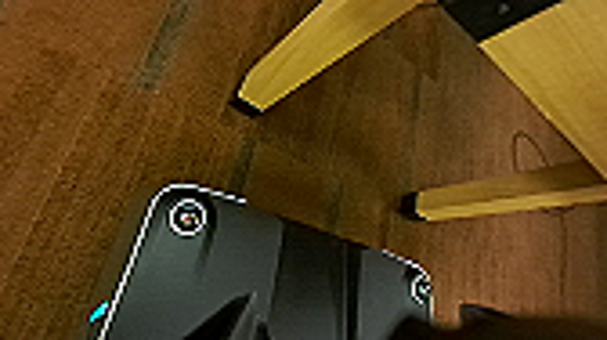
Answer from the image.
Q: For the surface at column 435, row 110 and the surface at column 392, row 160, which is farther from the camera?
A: surface at column 435, row 110
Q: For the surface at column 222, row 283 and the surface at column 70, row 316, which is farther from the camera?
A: surface at column 70, row 316
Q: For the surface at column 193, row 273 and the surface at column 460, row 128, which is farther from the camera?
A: surface at column 460, row 128
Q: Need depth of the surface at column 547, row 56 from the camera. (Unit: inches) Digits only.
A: 11.3
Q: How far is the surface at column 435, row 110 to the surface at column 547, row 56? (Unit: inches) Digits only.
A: 48.2
